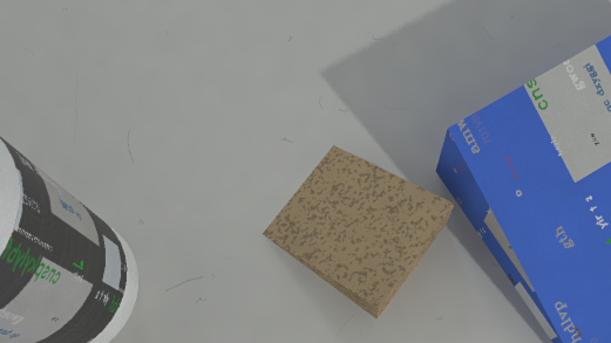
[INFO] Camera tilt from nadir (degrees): 20 degrees
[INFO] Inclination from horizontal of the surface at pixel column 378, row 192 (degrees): 25 degrees
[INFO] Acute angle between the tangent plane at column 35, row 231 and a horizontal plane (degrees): 90 degrees
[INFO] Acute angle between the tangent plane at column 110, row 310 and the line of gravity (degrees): 0 degrees
